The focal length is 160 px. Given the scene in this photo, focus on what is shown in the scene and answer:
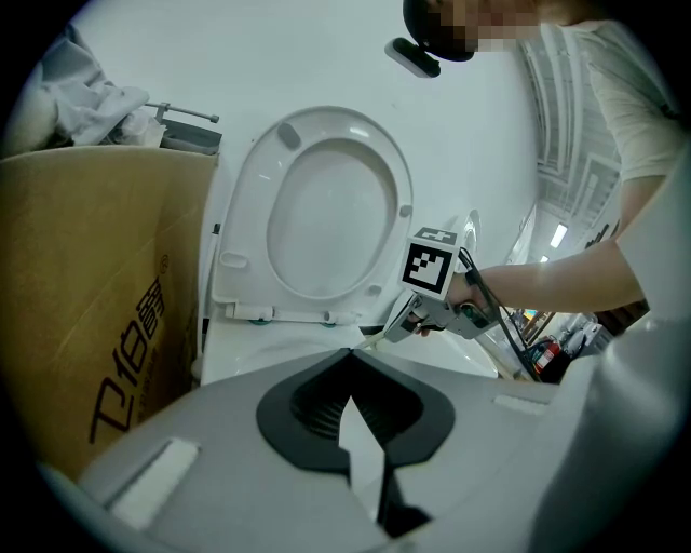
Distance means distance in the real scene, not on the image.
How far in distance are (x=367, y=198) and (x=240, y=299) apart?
296 millimetres

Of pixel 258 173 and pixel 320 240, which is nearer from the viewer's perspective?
pixel 258 173

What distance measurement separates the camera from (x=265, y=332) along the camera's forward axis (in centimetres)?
29.0

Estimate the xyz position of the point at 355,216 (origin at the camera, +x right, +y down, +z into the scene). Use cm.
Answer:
(1.5, -10.9, 29.9)

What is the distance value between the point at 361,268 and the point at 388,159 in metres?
0.225

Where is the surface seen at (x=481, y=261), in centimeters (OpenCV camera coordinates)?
(129.9, -11.6, 133.5)

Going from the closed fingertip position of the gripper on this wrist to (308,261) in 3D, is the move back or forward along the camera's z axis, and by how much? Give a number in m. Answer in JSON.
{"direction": "forward", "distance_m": 0.187}

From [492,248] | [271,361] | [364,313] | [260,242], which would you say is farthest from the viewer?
[492,248]

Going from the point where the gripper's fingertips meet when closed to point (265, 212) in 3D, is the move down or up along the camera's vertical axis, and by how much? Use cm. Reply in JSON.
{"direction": "up", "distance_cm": 14.1}

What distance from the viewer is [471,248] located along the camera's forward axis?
821 mm

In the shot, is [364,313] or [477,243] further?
[477,243]

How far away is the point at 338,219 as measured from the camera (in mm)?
287

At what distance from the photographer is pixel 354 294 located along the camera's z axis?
0.368 m

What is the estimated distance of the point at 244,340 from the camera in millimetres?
251

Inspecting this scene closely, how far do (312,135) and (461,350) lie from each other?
32.69 inches

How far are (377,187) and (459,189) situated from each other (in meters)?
0.703

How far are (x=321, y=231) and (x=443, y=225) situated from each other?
759 mm

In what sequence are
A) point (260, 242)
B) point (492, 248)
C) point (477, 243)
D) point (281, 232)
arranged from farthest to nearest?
1. point (492, 248)
2. point (477, 243)
3. point (281, 232)
4. point (260, 242)

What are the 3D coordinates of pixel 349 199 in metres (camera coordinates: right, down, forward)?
(0.002, -0.134, 0.278)

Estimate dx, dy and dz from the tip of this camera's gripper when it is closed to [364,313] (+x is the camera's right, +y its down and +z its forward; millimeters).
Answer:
(34, 49, 300)

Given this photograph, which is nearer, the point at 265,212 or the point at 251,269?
the point at 265,212

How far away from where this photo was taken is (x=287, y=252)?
27.0 cm

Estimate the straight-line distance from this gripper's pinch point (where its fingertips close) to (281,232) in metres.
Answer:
0.219

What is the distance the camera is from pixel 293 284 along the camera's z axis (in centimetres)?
30.1

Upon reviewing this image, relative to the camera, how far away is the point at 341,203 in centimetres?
27.6

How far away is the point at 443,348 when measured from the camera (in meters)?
0.605

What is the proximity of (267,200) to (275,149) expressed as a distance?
2.83 inches
